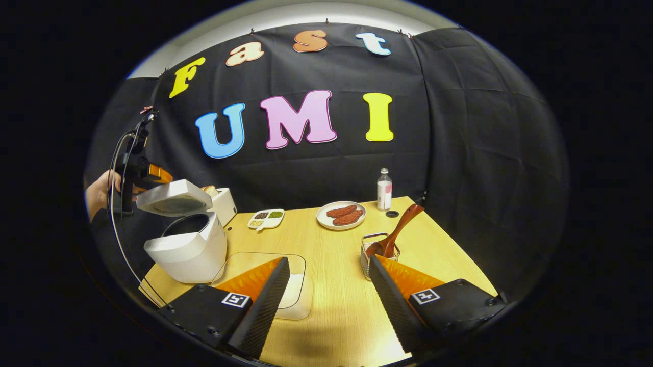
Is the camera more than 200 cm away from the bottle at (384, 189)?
No
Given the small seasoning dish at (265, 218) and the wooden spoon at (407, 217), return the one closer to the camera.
For the small seasoning dish at (265, 218) versus the wooden spoon at (407, 217), closer to the camera is the wooden spoon.
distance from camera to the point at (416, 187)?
The range from the camera to the point at (416, 187) is 96.7 cm.
